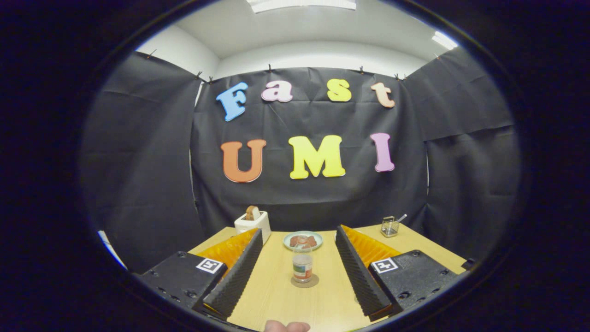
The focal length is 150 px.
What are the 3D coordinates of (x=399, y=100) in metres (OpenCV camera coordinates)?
(0.880, -0.713, 0.954)

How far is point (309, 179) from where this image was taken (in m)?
0.941

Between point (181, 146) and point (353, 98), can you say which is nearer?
point (181, 146)

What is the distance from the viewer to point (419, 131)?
0.951 metres

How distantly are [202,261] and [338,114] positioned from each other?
1.119 meters

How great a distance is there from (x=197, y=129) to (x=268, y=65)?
98.1cm

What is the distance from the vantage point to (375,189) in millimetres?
937

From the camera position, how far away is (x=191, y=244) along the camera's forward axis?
752mm

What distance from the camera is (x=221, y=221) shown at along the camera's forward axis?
36.70 inches

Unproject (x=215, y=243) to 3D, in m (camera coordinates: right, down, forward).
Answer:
(-0.451, 0.443, 0.640)

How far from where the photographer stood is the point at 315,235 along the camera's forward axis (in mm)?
742

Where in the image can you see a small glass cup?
(389,226)

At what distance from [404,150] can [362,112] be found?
457mm

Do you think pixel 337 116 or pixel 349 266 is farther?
pixel 337 116

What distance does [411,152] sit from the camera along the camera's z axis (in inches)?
37.28

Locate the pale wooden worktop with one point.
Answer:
(276, 299)

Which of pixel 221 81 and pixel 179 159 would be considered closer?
pixel 179 159

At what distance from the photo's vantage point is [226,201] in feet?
2.997

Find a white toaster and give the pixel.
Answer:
(252, 226)

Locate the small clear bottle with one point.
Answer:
(302, 265)

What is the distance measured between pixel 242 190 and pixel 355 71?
58.30 inches

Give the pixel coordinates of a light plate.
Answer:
(303,240)
